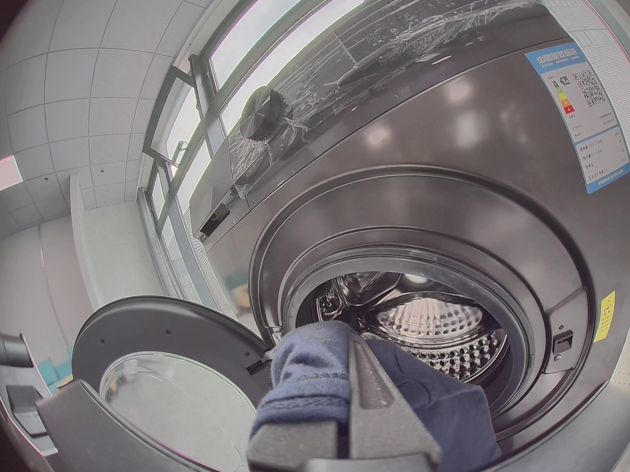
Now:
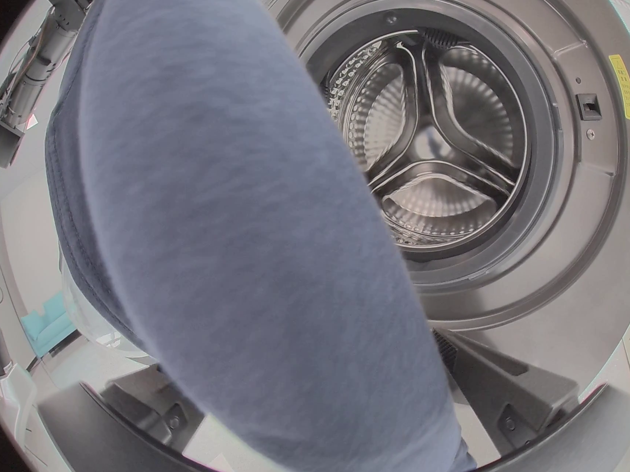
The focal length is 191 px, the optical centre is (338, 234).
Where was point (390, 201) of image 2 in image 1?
[385, 316]
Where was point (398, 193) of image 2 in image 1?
[392, 311]
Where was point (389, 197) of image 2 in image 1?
[384, 314]
